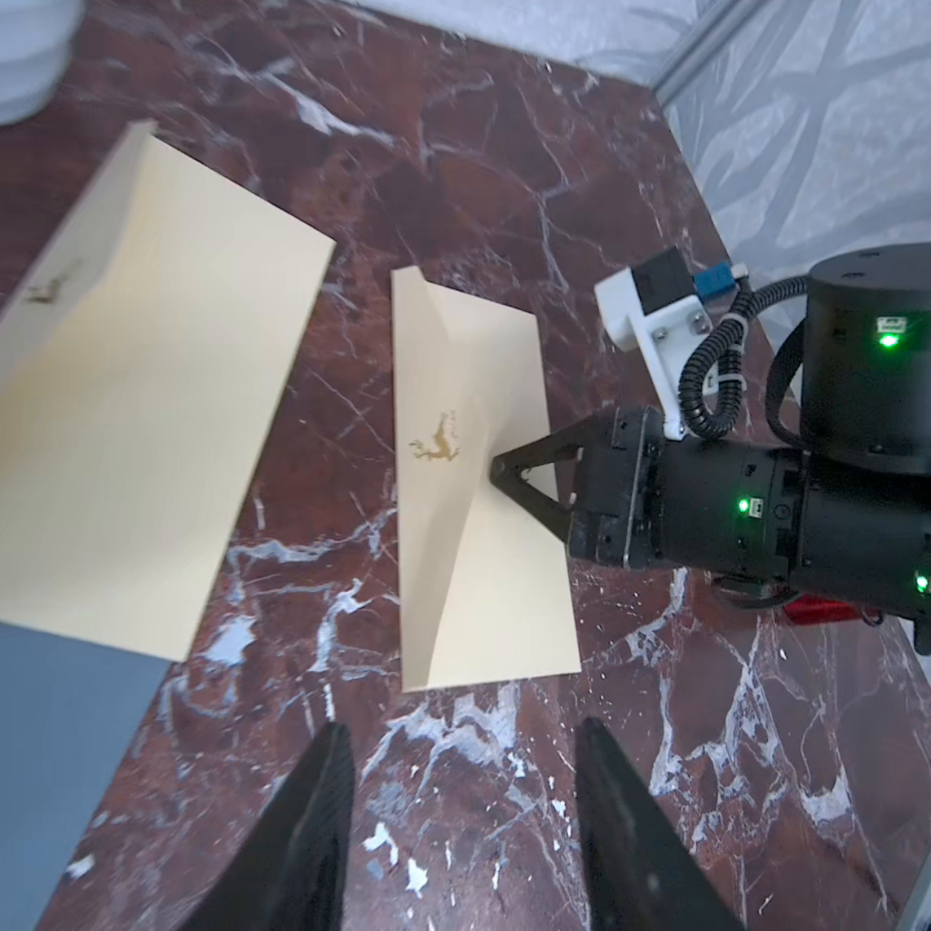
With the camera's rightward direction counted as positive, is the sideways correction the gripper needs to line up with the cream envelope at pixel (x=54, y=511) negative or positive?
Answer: negative
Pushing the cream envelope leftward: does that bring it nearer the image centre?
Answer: no
